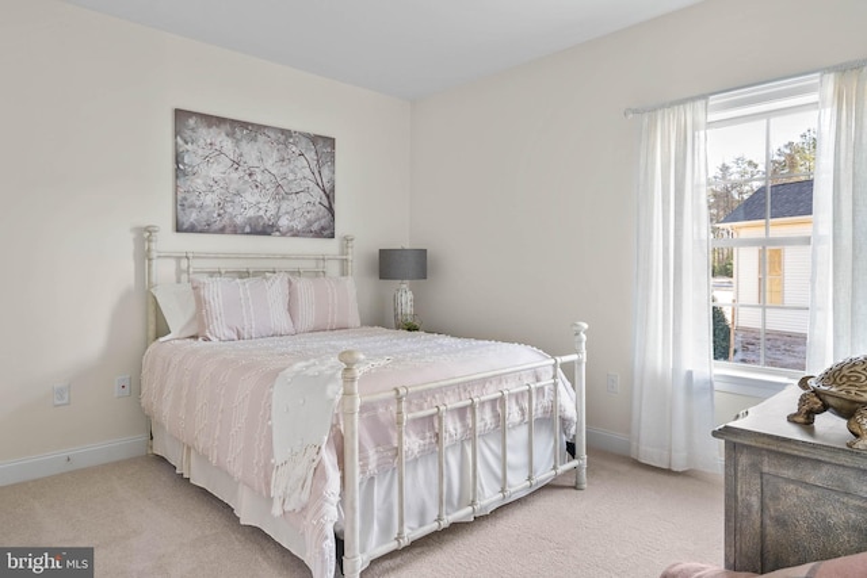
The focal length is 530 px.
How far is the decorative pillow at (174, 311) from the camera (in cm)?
315.4
